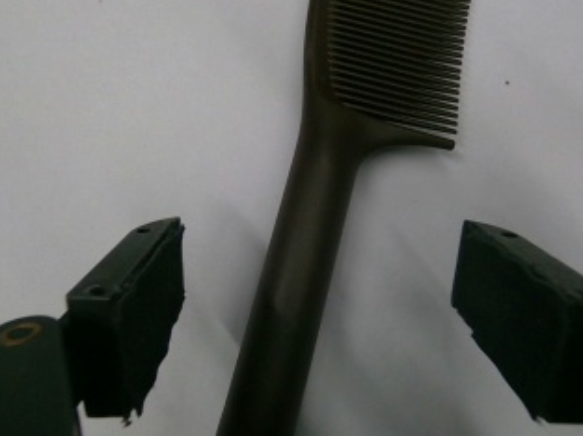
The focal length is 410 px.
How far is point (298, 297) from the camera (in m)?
0.107
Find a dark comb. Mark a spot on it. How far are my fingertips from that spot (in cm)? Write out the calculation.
Where the fingertips would meet: at (310, 235), depth ≈ 11.2 cm
Dark comb: at (395, 27), depth ≈ 13.0 cm
Forward = object depth − fingertip depth = 13.0 − 11.2 = 1.8 cm
Right of the fingertips ≈ 2.9 cm
Down from the fingertips ≈ -6.6 cm
Straight-line distance = √(forward² + right² + down²) = √(1.8² + 2.9² + (-6.6)²) = 7.4 cm
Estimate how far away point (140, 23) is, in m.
0.145
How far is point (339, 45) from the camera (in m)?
0.128
